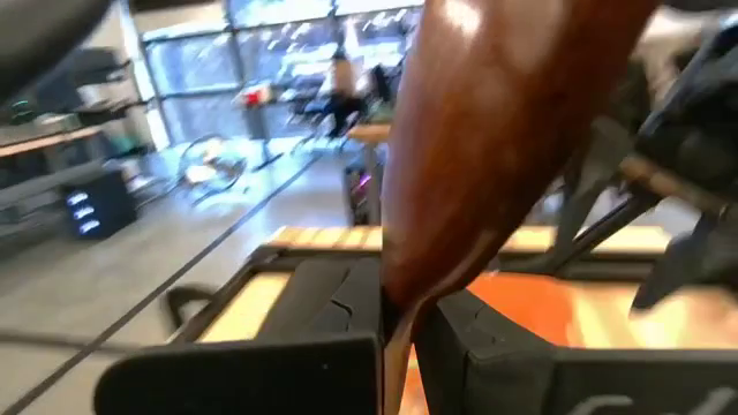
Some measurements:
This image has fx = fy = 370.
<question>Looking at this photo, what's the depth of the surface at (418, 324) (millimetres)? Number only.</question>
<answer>78</answer>
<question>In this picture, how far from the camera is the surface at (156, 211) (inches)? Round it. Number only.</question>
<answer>148</answer>
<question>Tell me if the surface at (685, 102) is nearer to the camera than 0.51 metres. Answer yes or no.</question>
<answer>yes</answer>
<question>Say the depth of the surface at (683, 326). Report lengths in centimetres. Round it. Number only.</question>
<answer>46</answer>
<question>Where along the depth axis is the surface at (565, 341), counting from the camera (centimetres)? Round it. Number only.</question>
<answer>43</answer>
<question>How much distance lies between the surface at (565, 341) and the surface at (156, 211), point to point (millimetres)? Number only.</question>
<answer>4122</answer>
